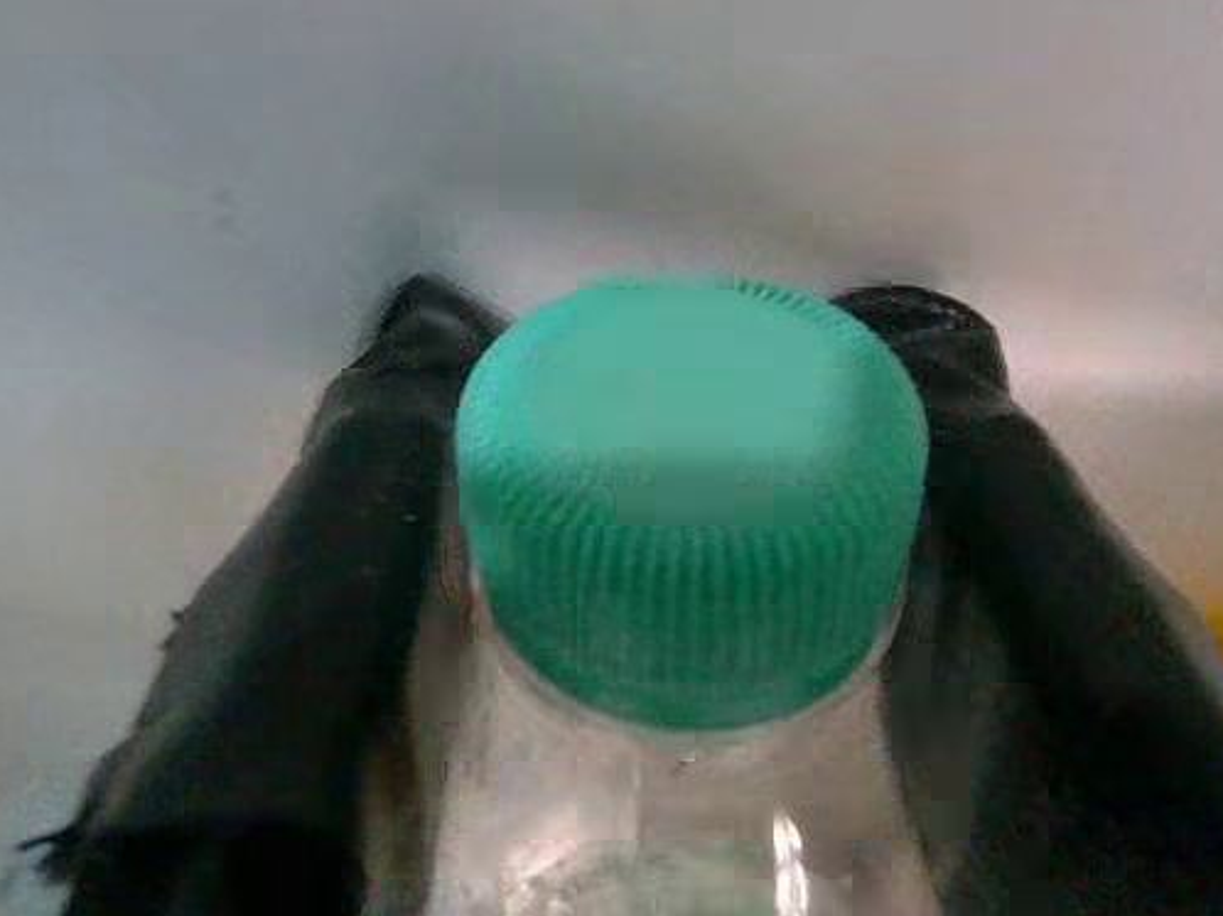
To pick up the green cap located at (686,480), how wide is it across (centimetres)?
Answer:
About 3.1 centimetres
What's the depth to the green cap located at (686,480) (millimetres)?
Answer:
About 64 millimetres
